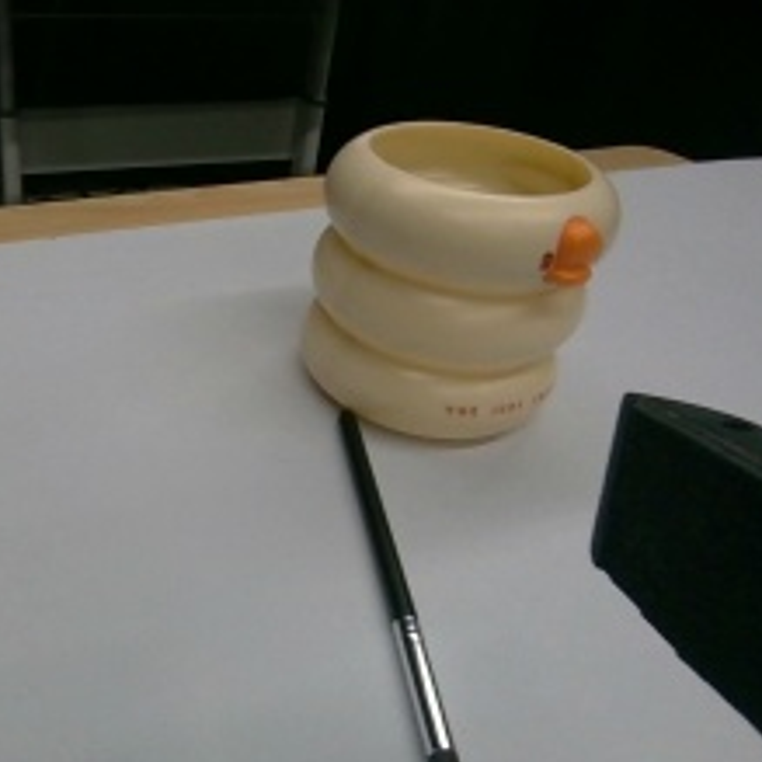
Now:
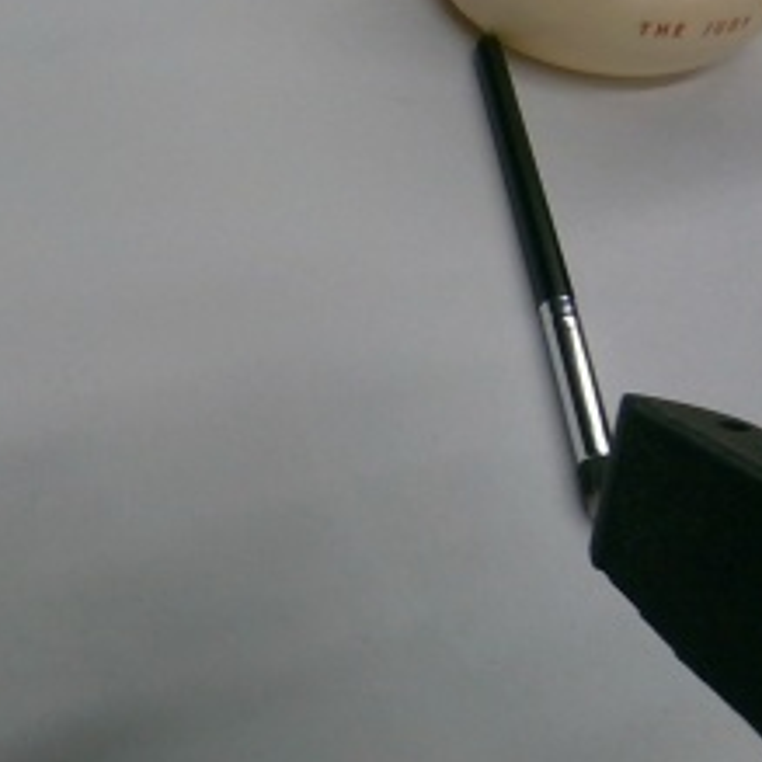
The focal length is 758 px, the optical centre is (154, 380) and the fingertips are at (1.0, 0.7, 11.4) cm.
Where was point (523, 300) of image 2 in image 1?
[379, 617]
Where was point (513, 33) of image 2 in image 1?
[363, 409]
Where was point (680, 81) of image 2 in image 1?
[490, 442]
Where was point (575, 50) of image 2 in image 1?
[408, 421]
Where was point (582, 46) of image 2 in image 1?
[412, 419]
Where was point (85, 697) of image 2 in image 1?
out of view
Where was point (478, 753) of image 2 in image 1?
out of view
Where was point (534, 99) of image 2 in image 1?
[381, 455]
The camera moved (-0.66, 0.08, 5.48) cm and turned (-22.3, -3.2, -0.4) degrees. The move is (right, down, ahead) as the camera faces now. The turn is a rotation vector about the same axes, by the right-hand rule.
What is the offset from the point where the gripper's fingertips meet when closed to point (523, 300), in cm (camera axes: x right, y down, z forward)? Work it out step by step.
Same point in image 1: (379, 617)
Lens distortion: small
Corrected for the turn = (379, 617) rotated by (22.3, 3.2, 0.4) degrees = (415, 318)
Shift in x = 415 - 523 = -108 px
Pixels from centre = 415 - 154 = 261 px
Depth = (focal length · move right - pixels from centre · move ahead) / shift = (758 · (-0.66) - 261 · 5.48) / (-108) = (-500.28 - 1430.28) / (-108) = -1930.56 / (-108) = 17.9 cm
Right of the camera = (x - centre x) · depth / focal length = (523 - 154) · 17.9 / 758 = 8.7 cm
Down from the camera = (y - centre y) · depth / focal length = (300 - 380) · 17.9 / 758 = -1.9 cm
Offset = (right, down, depth) - fingertips = (8.7, -1.9, 17.9) - (1.0, 0.7, 11.4) = (7.7, -2.6, 6.5) cm
Would closing now pinch that exact spot? no
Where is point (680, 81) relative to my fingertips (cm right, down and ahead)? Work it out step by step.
Same point in image 1: (490, 442)
Lens distortion: small
Corrected for the turn = (490, 442) rotated by (22.3, 3.2, 0.4) degrees = (560, 139)
Shift in x = 560 - 680 = -120 px
Pixels from centre = 560 - 154 = 406 px
Depth = (focal length · move right - pixels from centre · move ahead) / shift = (758 · (-0.66) - 406 · 5.48) / (-120) = (-500.28 - 2224.88) / (-120) = -2725.16 / (-120) = 22.7 cm
Right of the camera ≈ 15.9 cm
Down from the camera ≈ -9.1 cm
Offset = (right, down, depth) - fingertips = (15.9, -9.1, 22.7) - (1.0, 0.7, 11.4) = (14.9, -9.8, 11.3) cm
Would closing now pinch that exact spot? no
